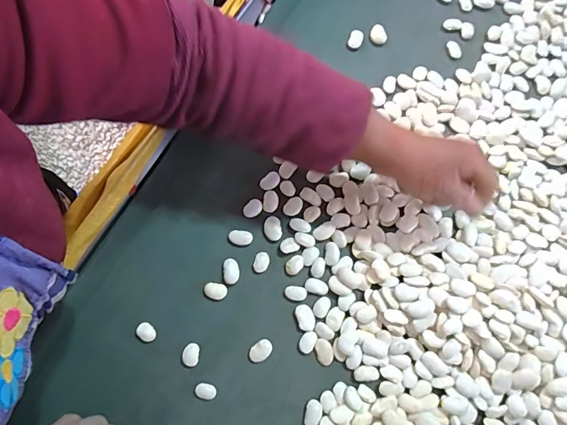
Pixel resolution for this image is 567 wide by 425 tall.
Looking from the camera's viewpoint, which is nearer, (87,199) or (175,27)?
(175,27)

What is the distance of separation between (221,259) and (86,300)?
0.144 metres

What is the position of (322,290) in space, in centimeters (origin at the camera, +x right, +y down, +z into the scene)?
(4.0, 8.3, 41.0)

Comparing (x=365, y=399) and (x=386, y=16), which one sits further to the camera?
(x=386, y=16)

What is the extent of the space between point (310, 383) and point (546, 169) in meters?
0.361

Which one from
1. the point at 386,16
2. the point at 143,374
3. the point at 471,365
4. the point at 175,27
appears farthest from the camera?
the point at 386,16

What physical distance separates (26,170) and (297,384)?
1.008 feet

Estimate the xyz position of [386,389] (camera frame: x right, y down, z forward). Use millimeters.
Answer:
(102, 179, 392)

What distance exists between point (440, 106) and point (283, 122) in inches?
9.58

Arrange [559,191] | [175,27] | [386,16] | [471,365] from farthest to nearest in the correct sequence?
[386,16] > [559,191] > [471,365] > [175,27]

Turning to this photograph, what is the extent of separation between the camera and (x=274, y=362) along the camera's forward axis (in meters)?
0.386

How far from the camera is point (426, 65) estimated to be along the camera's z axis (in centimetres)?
50.5

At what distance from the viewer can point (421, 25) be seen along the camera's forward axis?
523mm

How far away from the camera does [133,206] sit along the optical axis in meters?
0.409

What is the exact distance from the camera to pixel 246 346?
386 mm

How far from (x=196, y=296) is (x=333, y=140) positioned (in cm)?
20.4

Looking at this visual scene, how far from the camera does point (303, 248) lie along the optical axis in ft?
1.373

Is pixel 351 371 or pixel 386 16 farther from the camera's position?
pixel 386 16

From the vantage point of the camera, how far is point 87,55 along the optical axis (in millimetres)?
226

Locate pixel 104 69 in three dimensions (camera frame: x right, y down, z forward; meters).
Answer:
(-0.110, -0.087, 0.235)

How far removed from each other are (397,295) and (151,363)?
25.8cm

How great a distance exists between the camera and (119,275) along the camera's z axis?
386 mm

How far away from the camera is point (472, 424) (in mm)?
388
